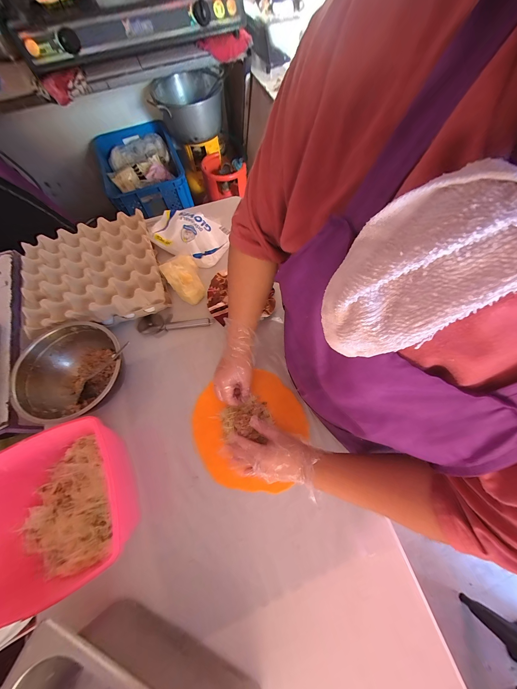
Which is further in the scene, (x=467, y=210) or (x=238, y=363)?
(x=238, y=363)

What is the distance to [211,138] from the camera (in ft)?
3.817

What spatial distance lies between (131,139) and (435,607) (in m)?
2.580

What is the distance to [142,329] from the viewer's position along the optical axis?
1.905 feet

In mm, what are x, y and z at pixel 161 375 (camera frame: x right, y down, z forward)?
(-220, 70, 526)

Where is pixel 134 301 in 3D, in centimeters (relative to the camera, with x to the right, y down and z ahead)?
(-27.4, -9.5, 51.2)

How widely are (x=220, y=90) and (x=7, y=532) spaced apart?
1596 millimetres

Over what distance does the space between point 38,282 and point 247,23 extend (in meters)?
1.125

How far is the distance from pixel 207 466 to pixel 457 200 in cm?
48.7

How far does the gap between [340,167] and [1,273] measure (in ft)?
2.596

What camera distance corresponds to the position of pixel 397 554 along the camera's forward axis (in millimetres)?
359

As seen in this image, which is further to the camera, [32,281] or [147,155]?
[147,155]

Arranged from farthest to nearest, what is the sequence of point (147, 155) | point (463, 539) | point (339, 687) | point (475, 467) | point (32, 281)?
point (147, 155) → point (32, 281) → point (339, 687) → point (463, 539) → point (475, 467)

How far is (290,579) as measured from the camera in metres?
0.381

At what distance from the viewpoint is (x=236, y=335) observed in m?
0.423

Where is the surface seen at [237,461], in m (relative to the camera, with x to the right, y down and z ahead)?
(-0.038, 0.214, 0.422)

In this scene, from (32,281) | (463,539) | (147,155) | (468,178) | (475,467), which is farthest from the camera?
(147,155)

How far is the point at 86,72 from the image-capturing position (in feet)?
2.466

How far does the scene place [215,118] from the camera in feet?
3.604

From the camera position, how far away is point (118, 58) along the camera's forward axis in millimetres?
771

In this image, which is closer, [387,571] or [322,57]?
[322,57]

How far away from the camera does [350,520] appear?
0.391 meters

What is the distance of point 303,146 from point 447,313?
198mm
